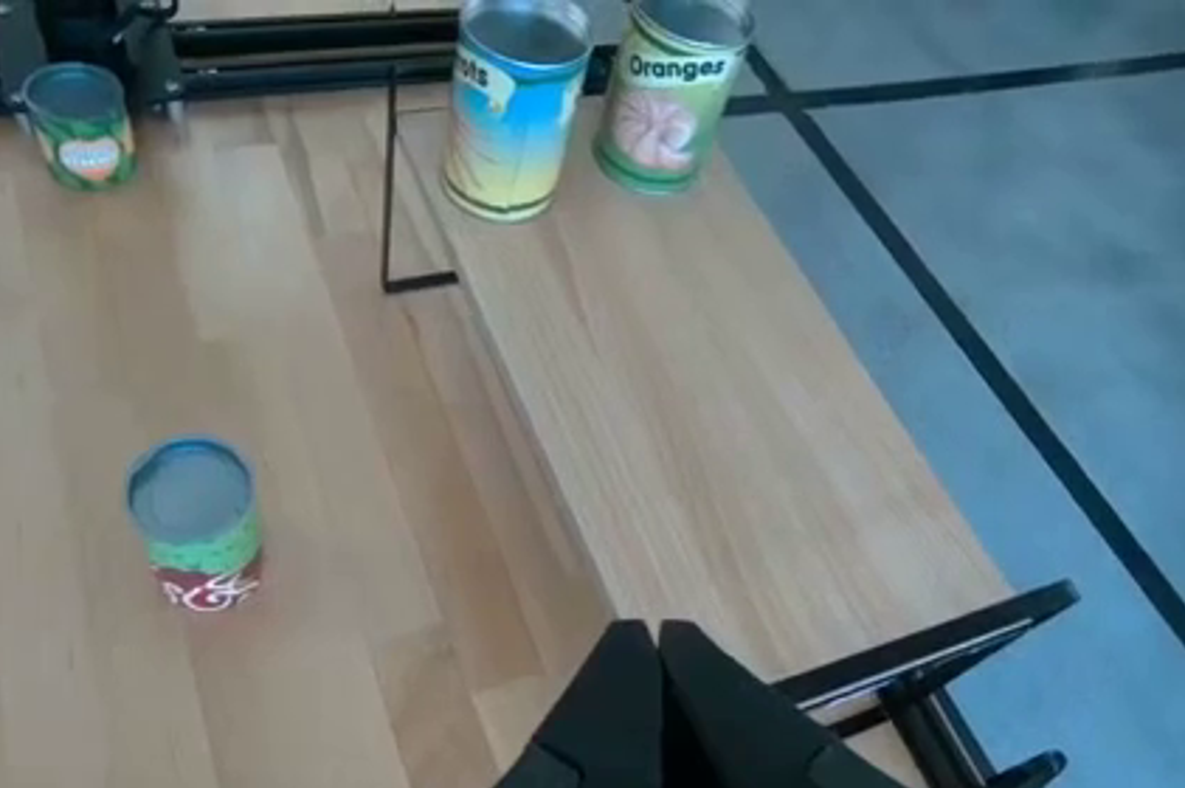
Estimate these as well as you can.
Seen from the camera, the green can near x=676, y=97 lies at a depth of 19 in.
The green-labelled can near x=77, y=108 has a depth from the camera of 24 in.
